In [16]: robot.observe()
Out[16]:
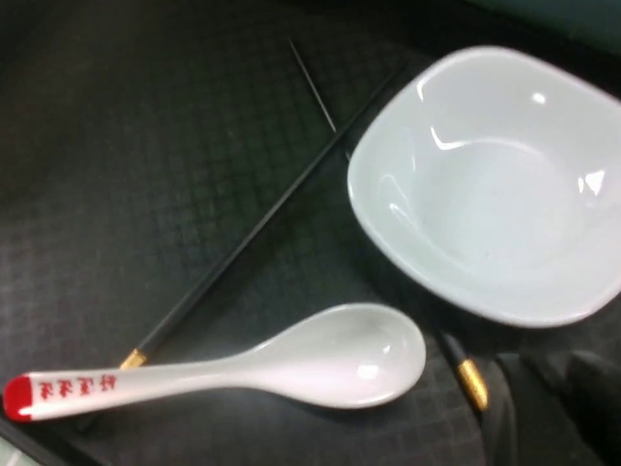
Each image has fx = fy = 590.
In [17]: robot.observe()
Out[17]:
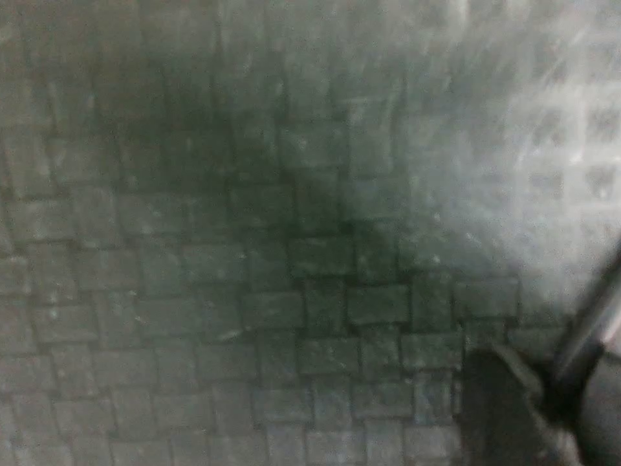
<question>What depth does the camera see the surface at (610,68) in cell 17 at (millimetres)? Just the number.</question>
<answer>100</answer>
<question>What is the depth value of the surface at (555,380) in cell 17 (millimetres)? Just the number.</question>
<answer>113</answer>
